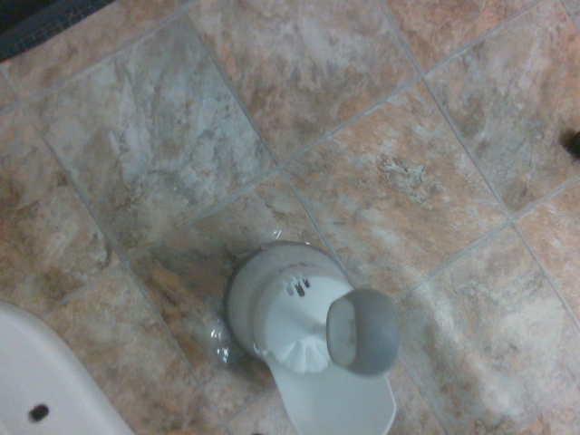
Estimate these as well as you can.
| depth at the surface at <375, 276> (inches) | 24 |
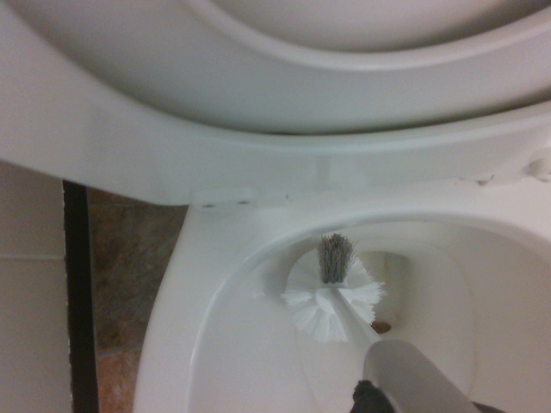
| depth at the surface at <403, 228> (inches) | 18 |
